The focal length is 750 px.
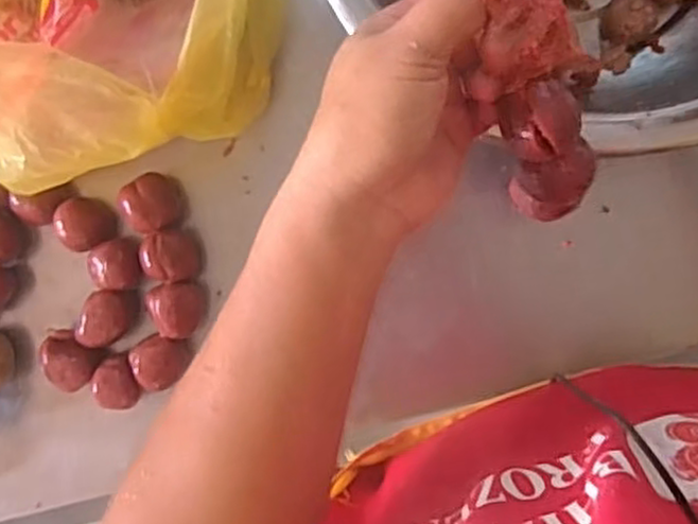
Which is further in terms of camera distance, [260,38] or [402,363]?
[402,363]

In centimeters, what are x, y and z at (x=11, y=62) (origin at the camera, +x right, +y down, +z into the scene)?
(-17.8, -10.5, 36.5)

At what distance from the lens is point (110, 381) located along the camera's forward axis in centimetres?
45.9

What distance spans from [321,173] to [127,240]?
0.721ft

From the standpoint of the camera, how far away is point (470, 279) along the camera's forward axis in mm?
480

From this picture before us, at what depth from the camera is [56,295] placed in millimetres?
495

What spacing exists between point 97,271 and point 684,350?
357 mm

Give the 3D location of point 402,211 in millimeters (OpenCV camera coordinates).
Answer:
(20, -22, 306)

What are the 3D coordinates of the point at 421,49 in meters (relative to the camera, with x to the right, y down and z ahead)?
(0.026, -0.082, 0.280)

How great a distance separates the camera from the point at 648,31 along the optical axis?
17.45 inches

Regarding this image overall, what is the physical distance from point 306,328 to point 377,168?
0.231 feet

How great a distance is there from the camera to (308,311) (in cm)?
30.2

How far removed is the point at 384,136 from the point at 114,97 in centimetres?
16.1

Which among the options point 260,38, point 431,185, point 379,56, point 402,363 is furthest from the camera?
point 402,363

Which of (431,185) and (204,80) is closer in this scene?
(431,185)

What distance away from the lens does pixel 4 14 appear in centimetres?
38.2

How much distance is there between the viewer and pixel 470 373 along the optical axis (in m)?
0.51

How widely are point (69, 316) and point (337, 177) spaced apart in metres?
0.28

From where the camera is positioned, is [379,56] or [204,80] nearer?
[379,56]

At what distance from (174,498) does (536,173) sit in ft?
0.68

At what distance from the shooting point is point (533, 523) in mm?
289

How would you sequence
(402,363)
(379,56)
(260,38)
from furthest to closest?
(402,363)
(260,38)
(379,56)

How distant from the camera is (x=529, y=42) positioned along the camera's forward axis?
292 millimetres
